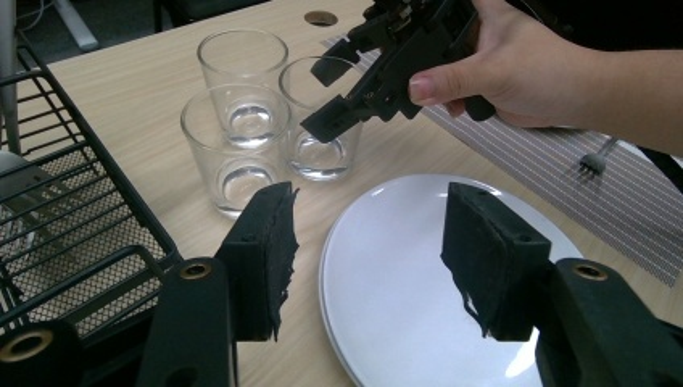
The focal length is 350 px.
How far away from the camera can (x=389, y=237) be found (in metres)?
0.281

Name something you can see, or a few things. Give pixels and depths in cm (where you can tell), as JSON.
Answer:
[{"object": "rack", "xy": [65, 234]}, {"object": "white plate", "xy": [419, 266], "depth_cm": 27.2}, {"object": "glasses", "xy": [242, 137]}]

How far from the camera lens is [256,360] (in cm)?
22.4

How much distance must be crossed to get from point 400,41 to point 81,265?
265mm

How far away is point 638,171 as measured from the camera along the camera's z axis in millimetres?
372

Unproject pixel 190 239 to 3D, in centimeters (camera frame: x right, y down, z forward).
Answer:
(-11.7, 3.6, 27.2)

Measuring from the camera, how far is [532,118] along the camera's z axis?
9.53 inches

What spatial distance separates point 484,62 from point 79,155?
333 millimetres

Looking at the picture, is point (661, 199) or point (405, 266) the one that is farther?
point (661, 199)

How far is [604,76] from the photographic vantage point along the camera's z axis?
0.688 ft

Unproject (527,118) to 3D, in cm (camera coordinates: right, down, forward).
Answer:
(13.1, -5.3, 24.5)

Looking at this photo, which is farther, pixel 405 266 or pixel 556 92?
pixel 405 266

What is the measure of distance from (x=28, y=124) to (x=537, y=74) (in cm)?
43.1

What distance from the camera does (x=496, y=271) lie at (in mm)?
77

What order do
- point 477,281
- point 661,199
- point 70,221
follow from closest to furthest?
point 477,281 < point 70,221 < point 661,199

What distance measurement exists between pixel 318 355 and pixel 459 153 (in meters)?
0.242

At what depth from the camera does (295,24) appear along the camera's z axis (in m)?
0.494

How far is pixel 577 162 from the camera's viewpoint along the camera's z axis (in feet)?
1.221
